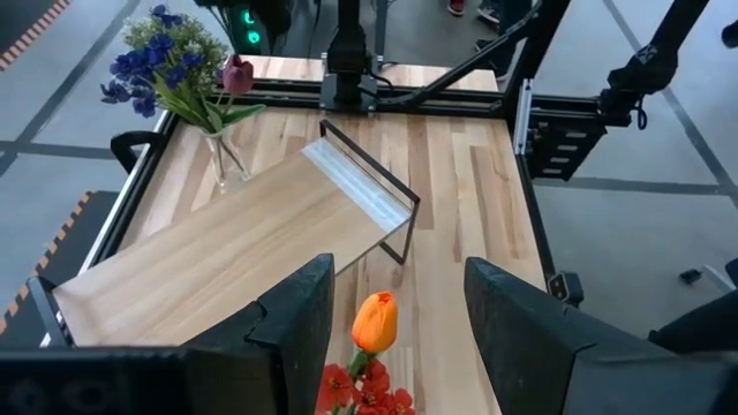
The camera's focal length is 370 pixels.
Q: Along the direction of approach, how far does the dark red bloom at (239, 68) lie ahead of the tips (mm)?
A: approx. 364 mm
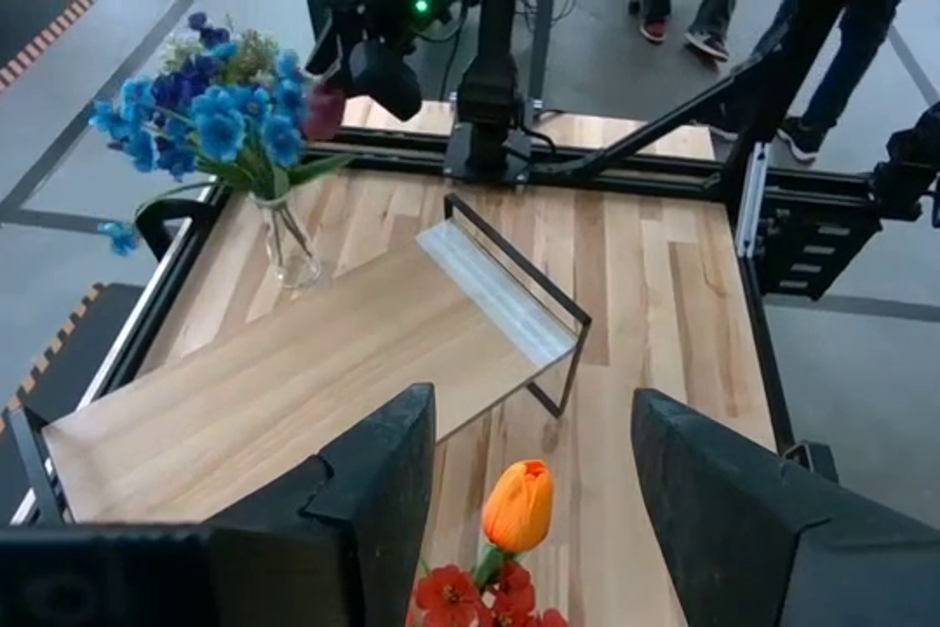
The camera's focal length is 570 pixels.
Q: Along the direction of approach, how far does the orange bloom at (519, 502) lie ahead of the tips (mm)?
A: approx. 124 mm
